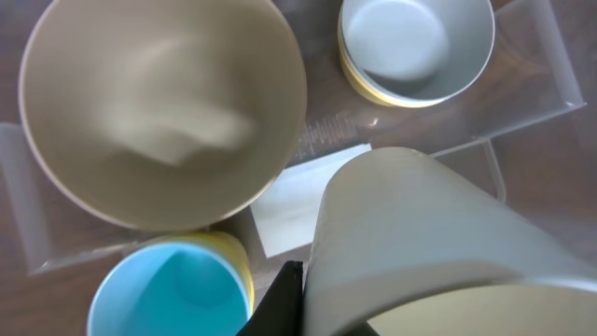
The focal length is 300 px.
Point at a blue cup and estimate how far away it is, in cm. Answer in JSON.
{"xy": [173, 292], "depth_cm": 21.9}
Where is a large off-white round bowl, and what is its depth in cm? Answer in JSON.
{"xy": [162, 85], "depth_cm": 24.7}
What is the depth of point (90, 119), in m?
0.210
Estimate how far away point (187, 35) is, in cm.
22.6
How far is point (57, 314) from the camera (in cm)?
26.1
